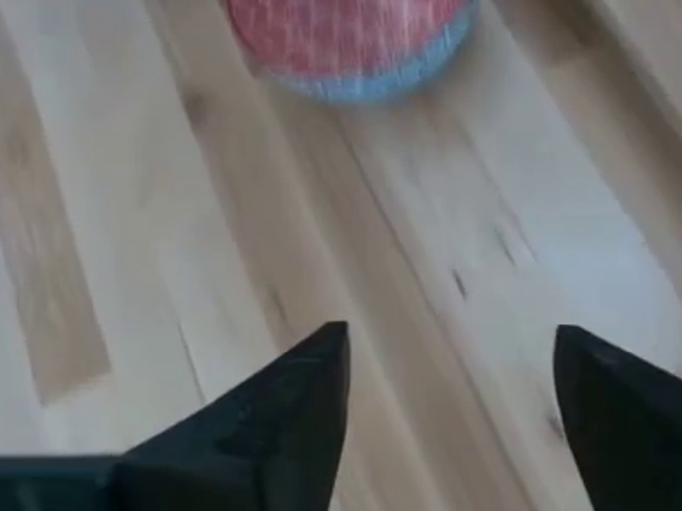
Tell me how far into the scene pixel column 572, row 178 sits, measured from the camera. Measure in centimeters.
I'd estimate 25.3 cm.

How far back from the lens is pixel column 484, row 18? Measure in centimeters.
Roughly 28.6 cm from the viewpoint.

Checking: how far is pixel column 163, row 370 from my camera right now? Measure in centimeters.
Estimated at 29.7 cm.

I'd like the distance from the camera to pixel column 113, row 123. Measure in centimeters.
Looks like 34.6 cm.

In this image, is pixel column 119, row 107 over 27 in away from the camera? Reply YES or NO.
NO.

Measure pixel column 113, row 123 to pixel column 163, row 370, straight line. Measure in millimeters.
About 151 mm.

